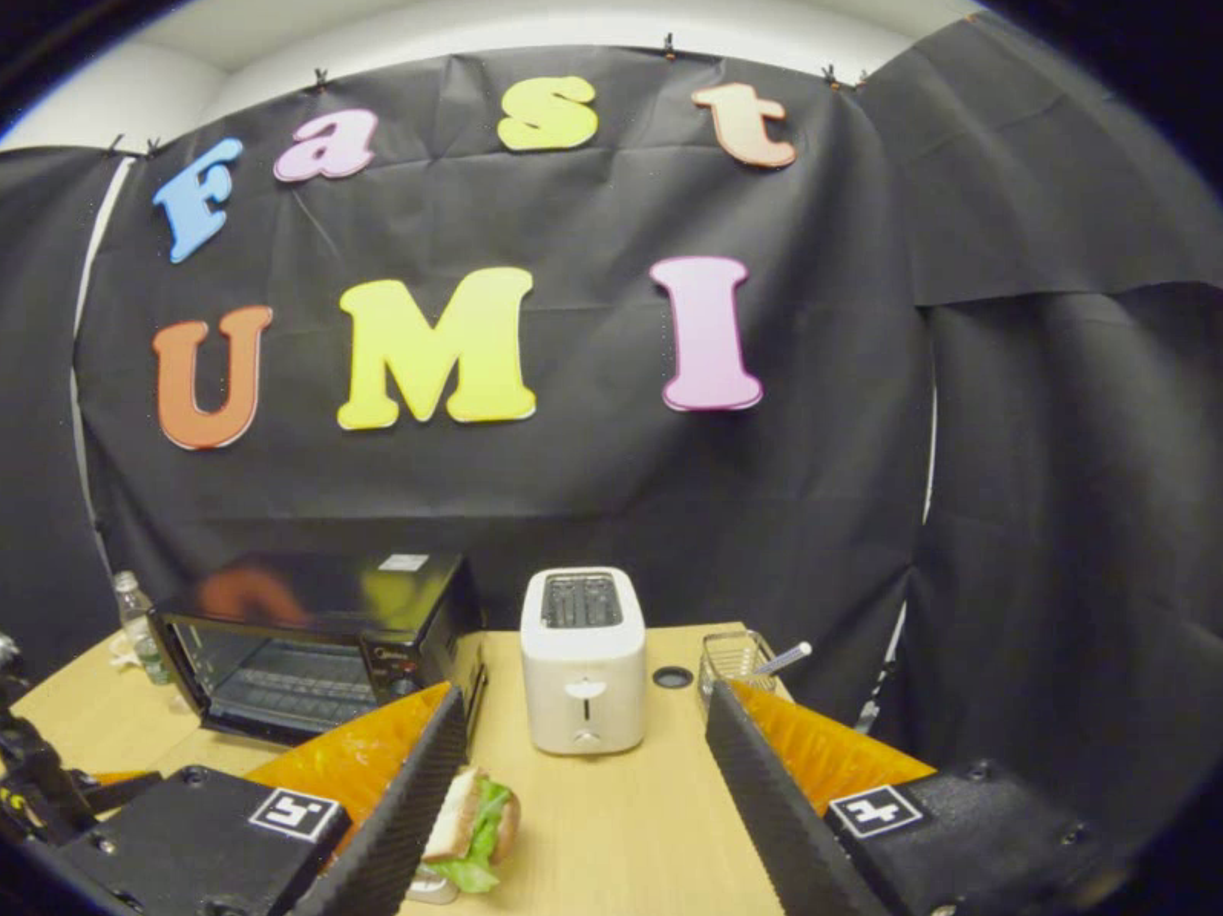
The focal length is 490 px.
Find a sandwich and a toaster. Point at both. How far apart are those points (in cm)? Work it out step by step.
Sandwich: pixel (469, 832), depth ≈ 23.9 cm
Toaster: pixel (581, 660), depth ≈ 43.9 cm
Difference across the image ≈ 10.1 cm
Depth difference = 43.9 − 23.9 = 20.0 cm
Distance = √(difference across the image² + depth difference²) = √(10.1² + 20.0²) = 22.4 cm
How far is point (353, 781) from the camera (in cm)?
8.2
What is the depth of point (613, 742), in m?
0.468
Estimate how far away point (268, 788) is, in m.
0.065
